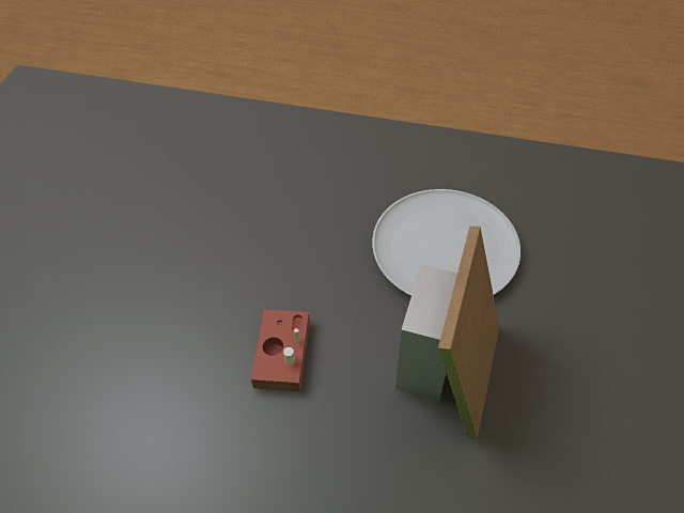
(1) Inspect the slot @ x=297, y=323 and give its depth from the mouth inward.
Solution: 6 mm
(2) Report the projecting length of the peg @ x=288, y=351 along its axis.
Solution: 25 mm
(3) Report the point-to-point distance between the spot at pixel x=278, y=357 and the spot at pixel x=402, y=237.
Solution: 280 mm
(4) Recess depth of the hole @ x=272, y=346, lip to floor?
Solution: 19 mm
